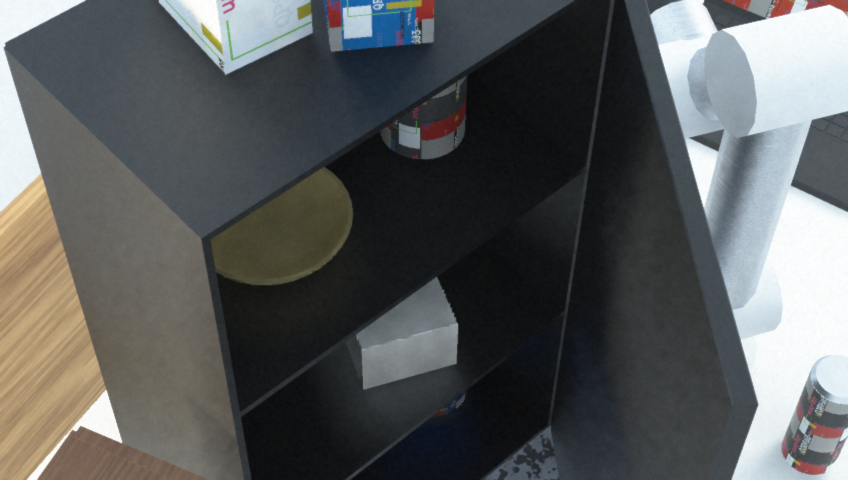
> How far is the surface at (x=381, y=471) from where the picture was taken? Report lengths in metres. No need to be exact.
1.3
> How far is the can located at (x=819, y=418) from where the picture was taken? Report lengths in metres. No need to be exact.
1.3
> How far is the surface at (x=301, y=413) from where the picture was taken? Report lengths in metres. No need to be exact.
1.2
> How far is the surface at (x=639, y=366) from where the picture was taken? Report lengths in metres. No need to be exact.
0.9
> How far is the surface at (x=727, y=454) from where the picture was taken? Report lengths in metres. No need to be exact.
0.8
> How far is the surface at (x=822, y=299) from where the picture was taken? Report lengths in metres. No need to be exact.
1.5
> How far from the surface at (x=522, y=363) is the surface at (x=830, y=363)? Report lengths in metres. No need to be exact.
0.3
> Quick one: depth of the surface at (x=830, y=363)? Report lengths in metres. No need to be exact.
1.3
